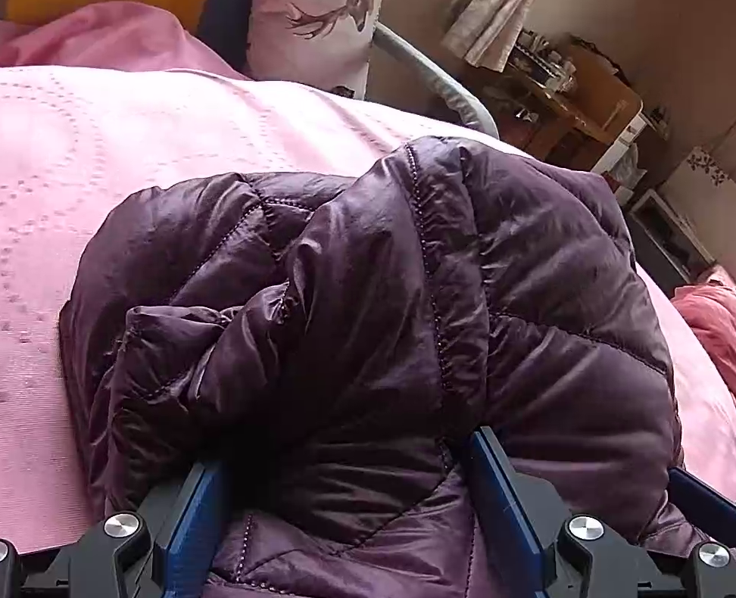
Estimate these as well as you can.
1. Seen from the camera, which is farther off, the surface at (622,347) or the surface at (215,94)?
surface at (215,94)
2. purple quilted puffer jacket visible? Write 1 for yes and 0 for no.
1
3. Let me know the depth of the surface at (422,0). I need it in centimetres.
129.4
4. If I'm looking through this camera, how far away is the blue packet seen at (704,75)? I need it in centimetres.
Not in frame
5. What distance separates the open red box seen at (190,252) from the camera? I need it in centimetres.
Not visible
